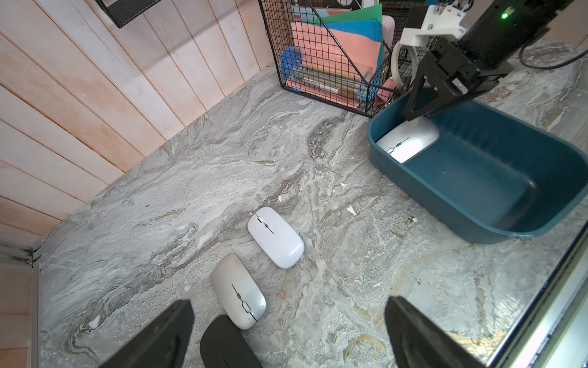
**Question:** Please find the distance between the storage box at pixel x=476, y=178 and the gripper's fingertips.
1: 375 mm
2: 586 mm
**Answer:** 1

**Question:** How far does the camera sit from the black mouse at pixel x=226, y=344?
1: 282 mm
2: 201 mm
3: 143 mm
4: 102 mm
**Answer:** 1

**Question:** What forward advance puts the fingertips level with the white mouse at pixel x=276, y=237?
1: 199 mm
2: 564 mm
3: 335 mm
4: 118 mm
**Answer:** 1

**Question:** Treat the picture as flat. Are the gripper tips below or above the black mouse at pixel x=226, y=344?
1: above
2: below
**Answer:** 1

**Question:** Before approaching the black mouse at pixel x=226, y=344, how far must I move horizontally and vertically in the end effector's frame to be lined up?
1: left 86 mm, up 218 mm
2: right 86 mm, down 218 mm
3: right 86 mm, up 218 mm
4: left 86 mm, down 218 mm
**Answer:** 4

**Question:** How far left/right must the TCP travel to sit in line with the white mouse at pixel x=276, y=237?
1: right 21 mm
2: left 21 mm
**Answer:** 2

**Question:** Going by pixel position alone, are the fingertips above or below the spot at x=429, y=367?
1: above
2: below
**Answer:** 1

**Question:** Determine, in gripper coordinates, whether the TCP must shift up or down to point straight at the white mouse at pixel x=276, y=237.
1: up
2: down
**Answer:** 2

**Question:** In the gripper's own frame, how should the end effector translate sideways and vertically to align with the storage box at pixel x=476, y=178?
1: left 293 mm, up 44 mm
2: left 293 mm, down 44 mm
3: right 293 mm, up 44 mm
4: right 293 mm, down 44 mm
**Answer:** 4

